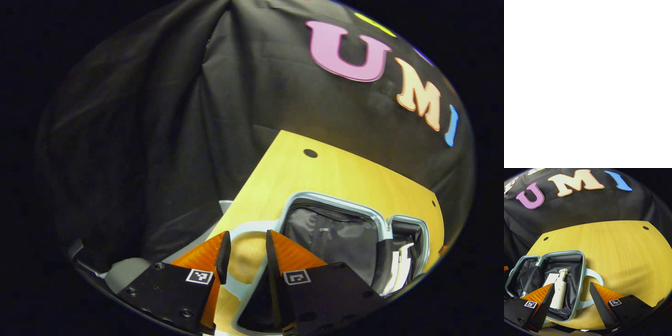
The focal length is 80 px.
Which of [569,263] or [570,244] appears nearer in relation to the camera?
[569,263]

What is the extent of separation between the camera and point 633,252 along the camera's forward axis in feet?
1.082

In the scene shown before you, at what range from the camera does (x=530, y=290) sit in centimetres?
20.6

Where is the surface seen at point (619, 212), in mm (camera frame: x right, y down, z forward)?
(294, -374, 523)

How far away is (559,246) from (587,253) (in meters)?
0.209

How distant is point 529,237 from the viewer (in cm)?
67.4

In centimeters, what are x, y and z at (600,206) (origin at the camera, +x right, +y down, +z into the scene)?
(12.9, -40.9, 49.1)

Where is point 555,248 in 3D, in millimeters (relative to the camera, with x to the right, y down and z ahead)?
(-207, -26, 454)

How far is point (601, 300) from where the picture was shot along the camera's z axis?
0.081 metres

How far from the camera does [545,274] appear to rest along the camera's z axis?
0.308 meters

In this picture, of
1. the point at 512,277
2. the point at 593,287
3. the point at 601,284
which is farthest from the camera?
the point at 512,277

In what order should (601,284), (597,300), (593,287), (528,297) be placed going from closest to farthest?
(528,297) < (597,300) < (593,287) < (601,284)

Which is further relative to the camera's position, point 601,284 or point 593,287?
point 601,284

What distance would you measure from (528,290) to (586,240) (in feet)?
1.427

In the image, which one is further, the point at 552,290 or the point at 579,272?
the point at 579,272

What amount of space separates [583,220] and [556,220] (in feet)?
0.804

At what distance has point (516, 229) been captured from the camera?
0.523 metres

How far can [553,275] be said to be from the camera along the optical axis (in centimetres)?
28.8

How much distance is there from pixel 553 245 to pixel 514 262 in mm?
593

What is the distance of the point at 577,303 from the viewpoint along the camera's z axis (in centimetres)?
15.9

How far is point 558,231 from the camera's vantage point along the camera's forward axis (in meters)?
0.635

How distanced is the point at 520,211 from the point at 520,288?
0.779m

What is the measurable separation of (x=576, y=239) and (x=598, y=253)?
0.192 meters
